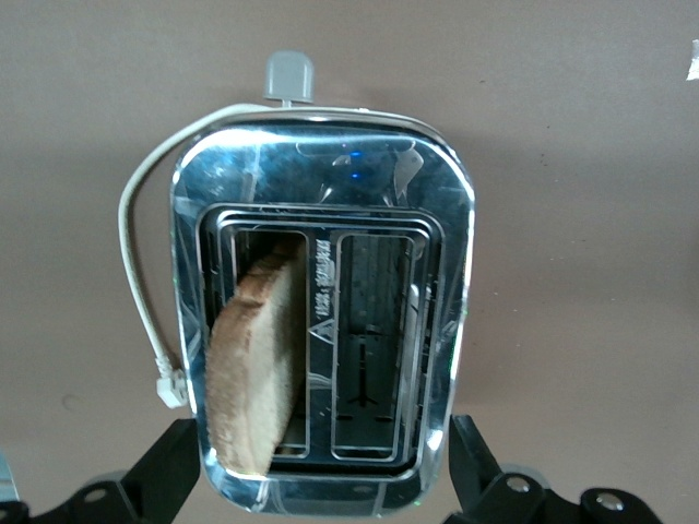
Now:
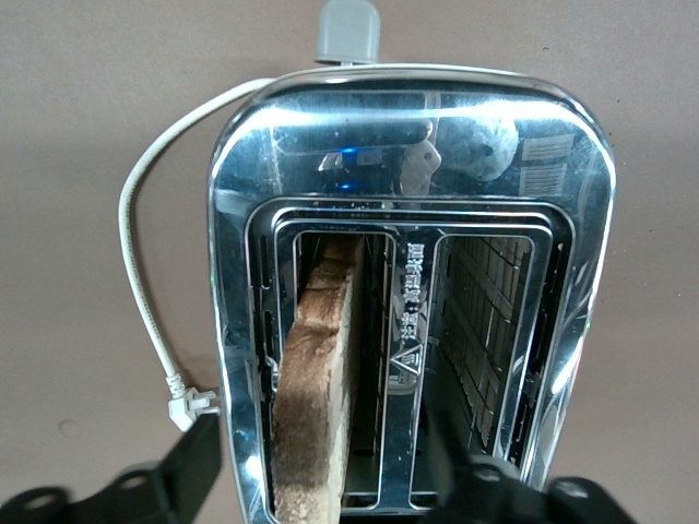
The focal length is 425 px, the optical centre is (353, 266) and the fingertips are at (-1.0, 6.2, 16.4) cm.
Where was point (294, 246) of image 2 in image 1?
[233, 240]
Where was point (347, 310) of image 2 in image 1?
[282, 293]
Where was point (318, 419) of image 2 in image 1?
[238, 365]
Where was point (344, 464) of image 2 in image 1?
[282, 420]
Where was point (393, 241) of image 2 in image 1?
[307, 238]
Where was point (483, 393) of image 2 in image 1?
[397, 367]
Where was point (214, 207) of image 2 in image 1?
[174, 210]
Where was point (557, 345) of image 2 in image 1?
[439, 324]
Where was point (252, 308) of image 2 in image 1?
[203, 287]
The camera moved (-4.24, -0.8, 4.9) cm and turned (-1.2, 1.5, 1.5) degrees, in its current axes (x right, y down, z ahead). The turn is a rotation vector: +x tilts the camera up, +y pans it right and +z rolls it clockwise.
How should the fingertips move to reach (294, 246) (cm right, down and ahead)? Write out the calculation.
Same point in image 1: (233, 240)
Lens distortion: small
Corrected for the turn = (233, 240) rotated by (1.2, -1.5, -1.5) degrees = (220, 234)
Shift in x = 220 - 294 = -74 px
Pixels from centre = 220 - 353 = -133 px
Depth = (focal length * move right - pixels from centre * move ahead) / shift = (425 * (-4.24) - (-133) * 4.9) / (-74) = (-1802 - (-651.7)) / (-74) = -1150.3 / (-74) = 15.5 cm
Right of the camera = (x - centre x) * depth / focal length = (294 - 353) * 15.5 / 425 = -2.2 cm
Down from the camera = (y - centre y) * depth / focal length = (246 - 266) * 15.5 / 425 = -0.7 cm
From the fingertips = (right, down, depth) - fingertips = (-2.2, -0.7, 15.5) - (-1.0, 6.2, 16.4) = (-1.2, -6.9, -0.9) cm
Would closing now pinch that exact spot? no
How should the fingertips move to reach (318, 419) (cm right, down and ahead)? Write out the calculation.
Same point in image 1: (238, 365)
Lens distortion: small
Corrected for the turn = (238, 365) rotated by (1.2, -1.5, -1.5) degrees = (229, 359)
Shift in x = 229 - 318 = -89 px
Pixels from centre = 229 - 353 = -124 px
Depth = (focal length * move right - pixels from centre * move ahead) / shift = (425 * (-4.24) - (-124) * 4.9) / (-89) = (-1802 - (-607.6)) / (-89) = -1194.4 / (-89) = 13.4 cm
Right of the camera = (x - centre x) * depth / focal length = (318 - 353) * 13.4 / 425 = -1.1 cm
Down from the camera = (y - centre y) * depth / focal length = (419 - 266) * 13.4 / 425 = 4.8 cm
From the fingertips = (right, down, depth) - fingertips = (-1.1, 4.8, 13.4) - (-1.0, 6.2, 16.4) = (-0.1, -1.4, -3.0) cm
Would closing now pinch that exact spot? maybe
